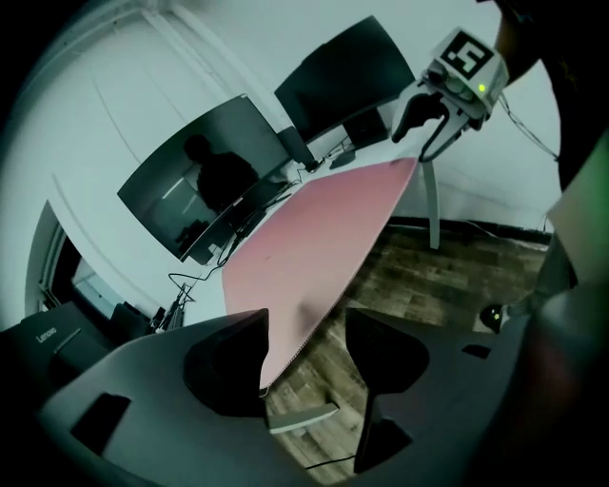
Question: i need the depth for the spot at pixel (416, 148)
Use m. Return JSON.
Answer: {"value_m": 0.256}

Question: How big is the depth gap between the spot at pixel (426, 246) and the spot at pixel (401, 178)? Use m. Return JSON.
Answer: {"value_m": 0.625}

Question: What distance is the spot at pixel (368, 178) from the camera at? Use m. Return JSON.
Answer: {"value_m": 0.263}

Question: What's the z-distance of the spot at pixel (184, 156) from the camera? Use m. Return JSON.
Answer: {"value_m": 0.361}

Question: Based on this photo, what's the distance between the spot at pixel (416, 148) and the spot at pixel (401, 178)? Use m. Return JSON.
Answer: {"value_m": 0.166}

Question: Identify whichever of the spot at pixel (190, 249) and the spot at pixel (425, 255) lies farther from the camera. Return JSON.
Answer: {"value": "spot at pixel (425, 255)"}

Question: Let me check the distance from the spot at pixel (425, 255) to the spot at pixel (426, 246). Use m. Return JSON.
Answer: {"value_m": 0.072}

Question: Please compute the straight-line distance between the spot at pixel (368, 178) and the spot at pixel (190, 249). Use m. Return JSON.
Answer: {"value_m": 0.594}

